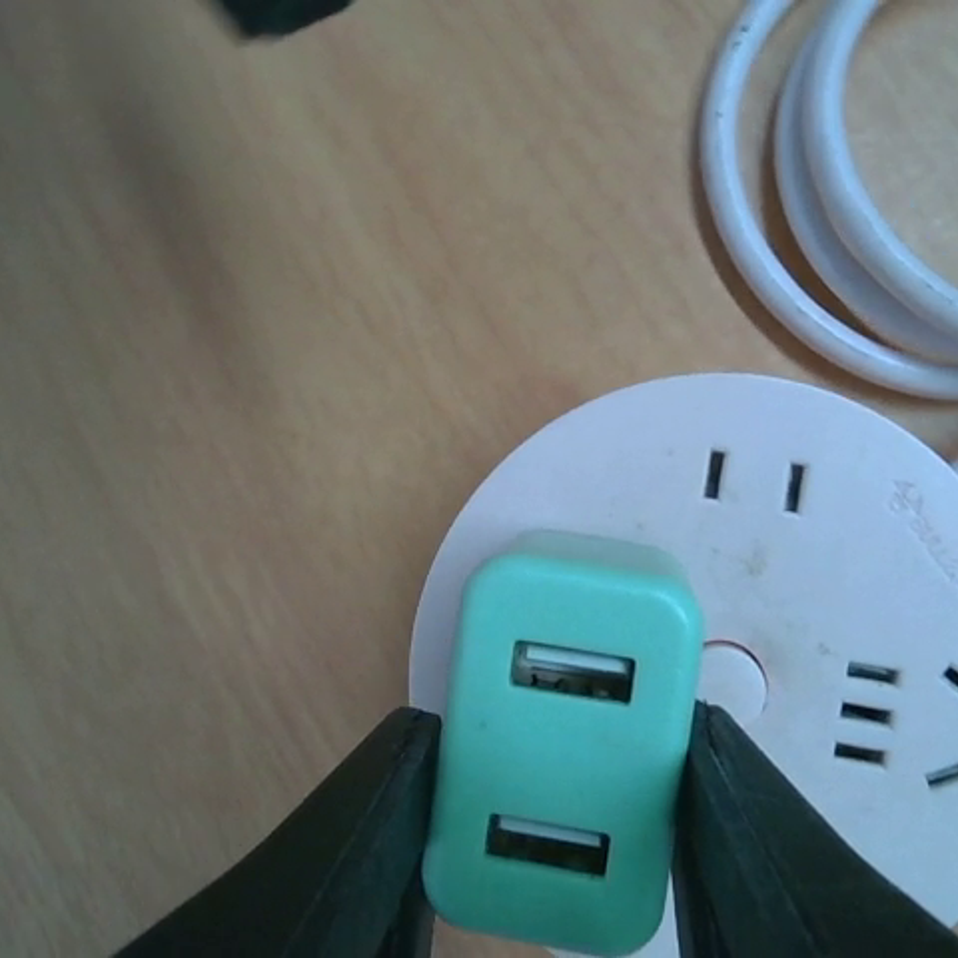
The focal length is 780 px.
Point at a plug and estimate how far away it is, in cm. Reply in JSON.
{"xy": [579, 633], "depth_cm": 8.1}
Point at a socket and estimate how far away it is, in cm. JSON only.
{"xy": [875, 653], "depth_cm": 12.2}
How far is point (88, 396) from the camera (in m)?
0.16
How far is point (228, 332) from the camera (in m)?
0.16
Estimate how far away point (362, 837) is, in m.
0.07
